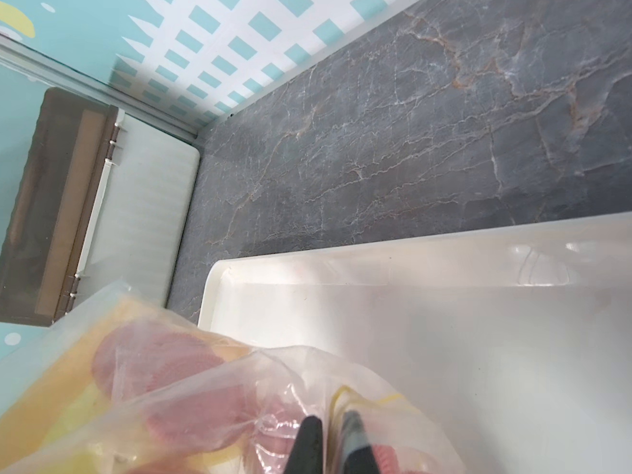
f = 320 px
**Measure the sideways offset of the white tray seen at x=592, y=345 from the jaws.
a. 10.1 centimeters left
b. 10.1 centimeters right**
b

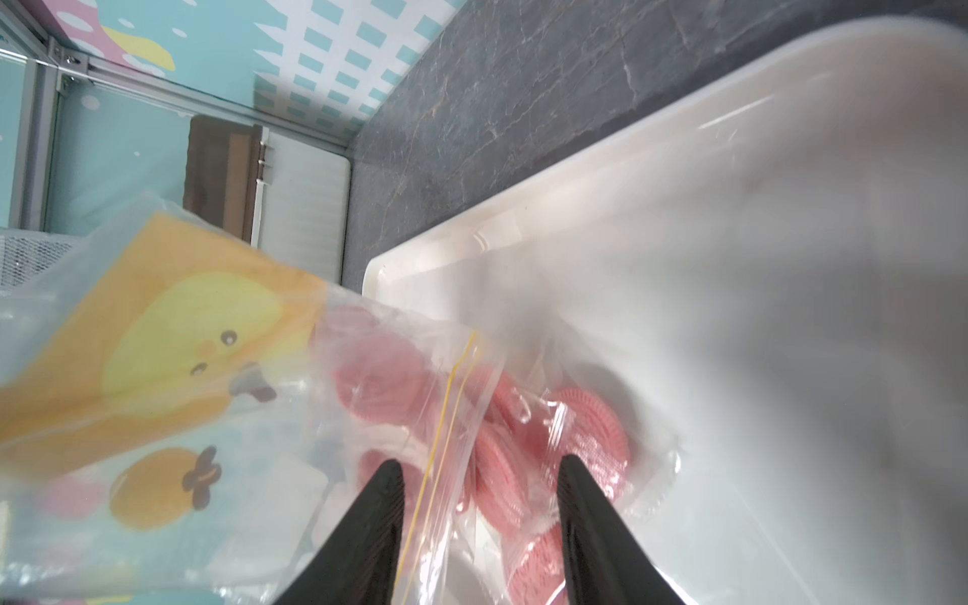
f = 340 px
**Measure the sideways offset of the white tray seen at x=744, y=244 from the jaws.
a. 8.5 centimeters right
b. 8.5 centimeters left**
a

